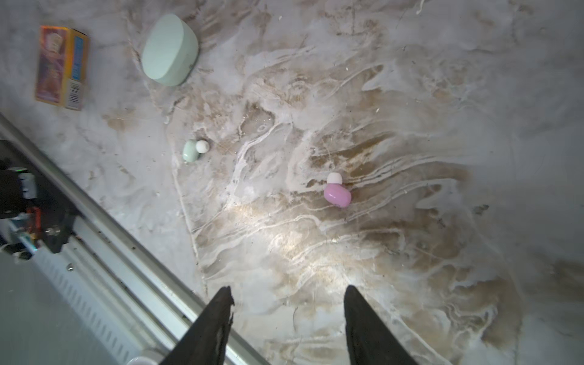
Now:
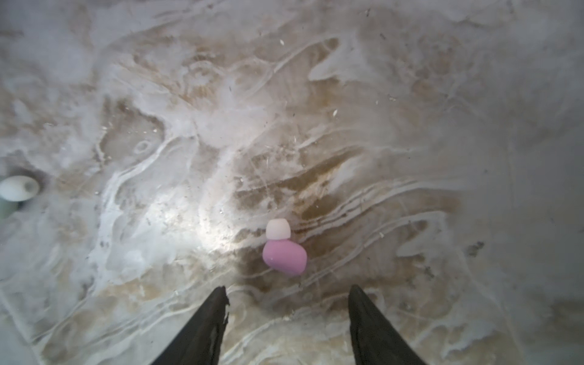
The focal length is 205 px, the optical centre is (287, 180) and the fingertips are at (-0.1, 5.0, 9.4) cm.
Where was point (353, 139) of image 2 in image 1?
[388, 127]
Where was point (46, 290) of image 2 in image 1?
[203, 204]
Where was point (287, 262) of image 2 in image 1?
[338, 197]
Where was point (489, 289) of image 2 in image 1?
[493, 242]
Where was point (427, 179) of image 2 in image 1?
[442, 155]
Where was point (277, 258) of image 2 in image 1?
[332, 195]
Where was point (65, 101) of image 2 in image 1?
[227, 103]
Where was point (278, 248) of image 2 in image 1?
[333, 189]
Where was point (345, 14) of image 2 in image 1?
[389, 50]
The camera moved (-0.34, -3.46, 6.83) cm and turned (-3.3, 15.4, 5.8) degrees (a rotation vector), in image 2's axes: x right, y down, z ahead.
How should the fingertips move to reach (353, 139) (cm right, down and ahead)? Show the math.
Match in image 1: (388, 127)
Lens distortion: small
Corrected for the turn = (388, 127) rotated by (3.3, -15.4, -5.8) degrees = (322, 113)
Disparity in x = 322 - 353 = -31 px
Pixels from centre = 322 - 287 = 35 px
Depth = (focal length · move right - pixels from centre · move ahead) / disparity = (205 · (-0.34) - 35 · 6.83) / (-31) = (-69.7 - 239.05) / (-31) = -308.75 / (-31) = 10.0 cm
Right of the camera = (x - centre x) · depth / focal length = (353 - 287) · 10.0 / 205 = 3.2 cm
Down from the camera = (y - centre y) · depth / focal length = (139 - 180) · 10.0 / 205 = -2.0 cm
From the fingertips = (right, down, depth) - fingertips = (3.2, -2.0, 10.0) - (-0.1, 5.0, 9.4) = (3.3, -7.0, 0.6) cm
If I closed now, would that point be between the fingertips? no
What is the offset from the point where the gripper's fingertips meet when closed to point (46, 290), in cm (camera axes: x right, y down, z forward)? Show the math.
Match in image 1: (203, 204)
Lens distortion: small
Corrected for the turn = (203, 204) rotated by (3.3, -15.4, -5.8) degrees = (133, 208)
Disparity in x = 133 - 46 = 87 px
Pixels from centre = 133 - 287 = -154 px
Depth = (focal length · move right - pixels from centre · move ahead) / disparity = (205 · (-0.34) - (-154) · 6.83) / 87 = (-69.7 - (-1051.82)) / 87 = 982.12 / 87 = 11.3 cm
Right of the camera ≈ -13.4 cm
Down from the camera ≈ 5.7 cm
From the fingertips = (right, down, depth) - fingertips = (-13.4, 5.7, 11.3) - (-0.1, 5.0, 9.4) = (-13.3, 0.7, 1.9) cm
If I closed now, would that point be between the fingertips? no
